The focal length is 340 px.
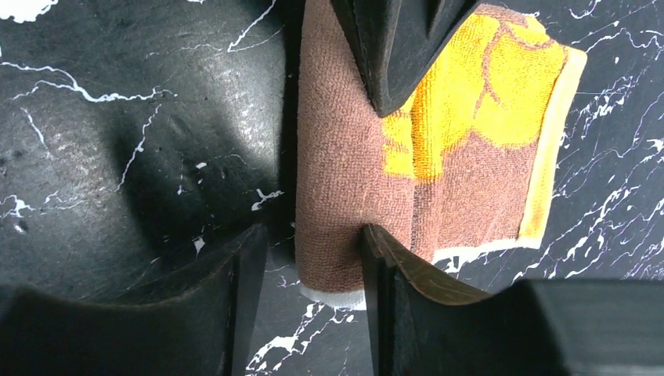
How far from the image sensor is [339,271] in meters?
0.146

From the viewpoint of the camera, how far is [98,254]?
128 mm

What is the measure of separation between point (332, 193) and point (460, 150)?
0.266 feet

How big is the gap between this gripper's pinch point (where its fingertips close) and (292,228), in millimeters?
18

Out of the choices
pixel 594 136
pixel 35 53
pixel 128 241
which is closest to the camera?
pixel 35 53

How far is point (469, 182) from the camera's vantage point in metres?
0.185

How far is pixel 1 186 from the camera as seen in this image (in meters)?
0.110

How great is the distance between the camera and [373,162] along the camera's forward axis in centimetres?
13.9

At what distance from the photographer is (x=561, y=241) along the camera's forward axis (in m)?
0.283

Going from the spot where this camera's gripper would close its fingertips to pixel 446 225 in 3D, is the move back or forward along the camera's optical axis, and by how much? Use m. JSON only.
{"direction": "forward", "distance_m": 0.039}

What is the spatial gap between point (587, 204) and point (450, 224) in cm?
18.2

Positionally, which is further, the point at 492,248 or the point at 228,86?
the point at 492,248

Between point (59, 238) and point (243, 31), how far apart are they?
10.2 cm

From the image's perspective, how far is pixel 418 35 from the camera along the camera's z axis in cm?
11.4

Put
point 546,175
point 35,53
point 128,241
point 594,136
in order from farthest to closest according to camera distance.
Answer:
point 594,136 → point 546,175 → point 128,241 → point 35,53

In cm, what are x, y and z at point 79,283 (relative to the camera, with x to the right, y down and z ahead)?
(-9.6, 3.5, 12.8)

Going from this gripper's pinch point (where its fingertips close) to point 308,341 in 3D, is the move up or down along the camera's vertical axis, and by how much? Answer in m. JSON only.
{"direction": "down", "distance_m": 0.066}

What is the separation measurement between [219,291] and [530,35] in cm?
19.8

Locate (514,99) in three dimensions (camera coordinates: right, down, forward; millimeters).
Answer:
(100, -51, 186)

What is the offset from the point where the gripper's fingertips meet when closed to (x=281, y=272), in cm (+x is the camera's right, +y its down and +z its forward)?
(-1.7, 2.3, 1.8)

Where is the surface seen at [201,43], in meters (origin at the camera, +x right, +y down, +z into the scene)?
(-0.049, -0.055, 0.126)

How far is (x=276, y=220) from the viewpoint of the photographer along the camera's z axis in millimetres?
159

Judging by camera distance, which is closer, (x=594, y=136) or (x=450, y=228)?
(x=450, y=228)

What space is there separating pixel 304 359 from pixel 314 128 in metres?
0.131

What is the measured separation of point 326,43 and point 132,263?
0.377 ft

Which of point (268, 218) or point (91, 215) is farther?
point (268, 218)

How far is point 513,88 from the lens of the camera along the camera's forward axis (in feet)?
0.603
